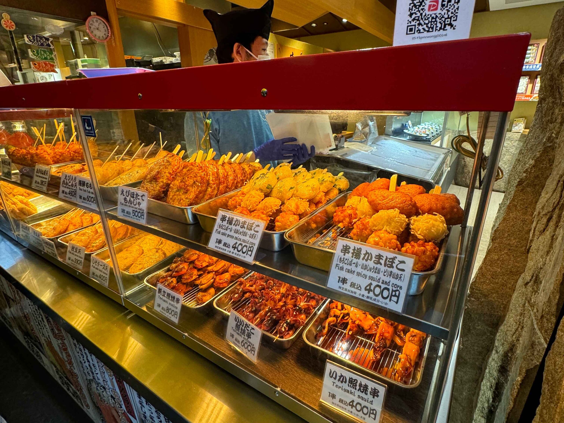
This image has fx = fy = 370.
So which is further, the price sign card @ (371,273) or the round fried fish cake @ (188,185)?
Options: the round fried fish cake | the price sign card
the round fried fish cake
How much distance separates the camera from the purple latex glove @ (277,150)?
Options: 46 cm | 101 cm
101 cm
which one is more distant the food warming tray @ (329,242) or the surface at (265,76)
Options: the food warming tray @ (329,242) | the surface at (265,76)
the food warming tray @ (329,242)
I want to know how far the surface at (364,71) is from the camera.
Options: 42 cm | 11 cm | 21 cm | 82 cm
42 cm
depth from camera for the surface at (282,237)
Options: 62 cm | 118 cm
62 cm
does the camera sit more than 48 cm from the surface at (372,326)
Options: Yes | No
Yes
